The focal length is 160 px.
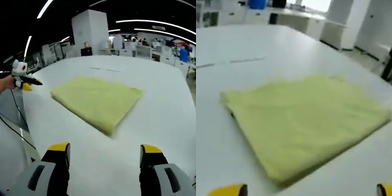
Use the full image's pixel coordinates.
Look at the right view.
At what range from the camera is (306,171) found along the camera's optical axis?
0.211 m

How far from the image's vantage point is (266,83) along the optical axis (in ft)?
1.268

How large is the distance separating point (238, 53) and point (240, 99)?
28.2 cm

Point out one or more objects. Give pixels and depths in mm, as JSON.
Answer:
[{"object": "yellow garment", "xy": [302, 123], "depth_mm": 294}]

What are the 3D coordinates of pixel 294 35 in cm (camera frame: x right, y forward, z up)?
(-0.4, 90.4, 36.5)

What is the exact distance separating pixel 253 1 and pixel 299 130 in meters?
2.682

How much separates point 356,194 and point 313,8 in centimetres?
596.6

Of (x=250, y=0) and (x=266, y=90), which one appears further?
(x=250, y=0)

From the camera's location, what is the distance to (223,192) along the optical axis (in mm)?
85

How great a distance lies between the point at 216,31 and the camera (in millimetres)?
754

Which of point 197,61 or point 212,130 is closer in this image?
point 212,130

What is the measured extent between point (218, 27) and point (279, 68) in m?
0.641

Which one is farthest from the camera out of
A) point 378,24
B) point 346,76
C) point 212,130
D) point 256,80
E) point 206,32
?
point 378,24

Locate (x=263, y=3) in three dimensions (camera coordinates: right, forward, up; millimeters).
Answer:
(-531, 2332, 1565)

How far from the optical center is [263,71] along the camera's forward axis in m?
0.442

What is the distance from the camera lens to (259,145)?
0.234 m

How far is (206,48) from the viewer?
534mm

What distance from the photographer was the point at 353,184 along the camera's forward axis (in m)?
0.204
